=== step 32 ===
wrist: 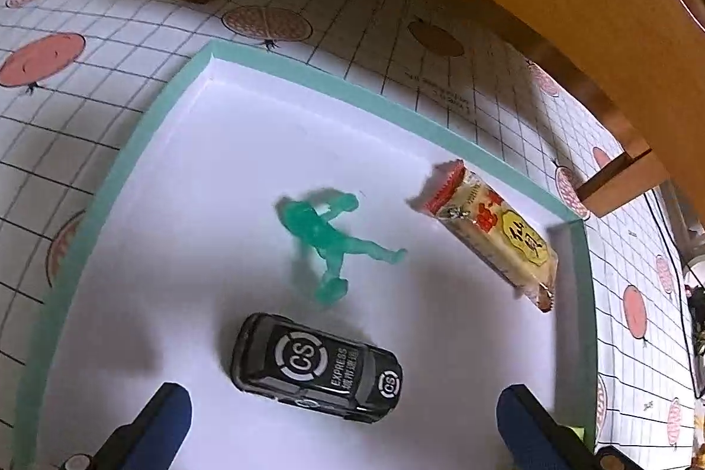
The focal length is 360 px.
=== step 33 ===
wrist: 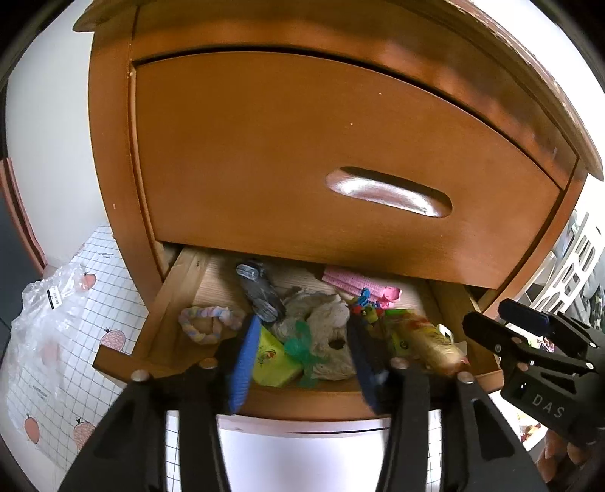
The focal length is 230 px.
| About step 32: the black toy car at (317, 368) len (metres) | 0.071 |
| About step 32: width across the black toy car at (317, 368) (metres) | 0.032 |
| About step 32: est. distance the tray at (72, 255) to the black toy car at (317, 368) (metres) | 0.114 |
